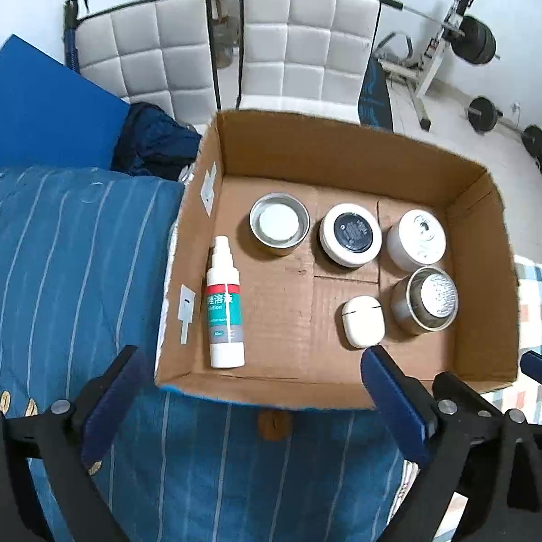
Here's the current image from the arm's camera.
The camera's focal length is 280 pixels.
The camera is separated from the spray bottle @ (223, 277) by 27.6 cm.
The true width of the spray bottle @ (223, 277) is 3.4 cm.
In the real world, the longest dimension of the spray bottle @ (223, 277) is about 13.6 cm.
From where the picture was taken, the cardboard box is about 28.2 cm away.
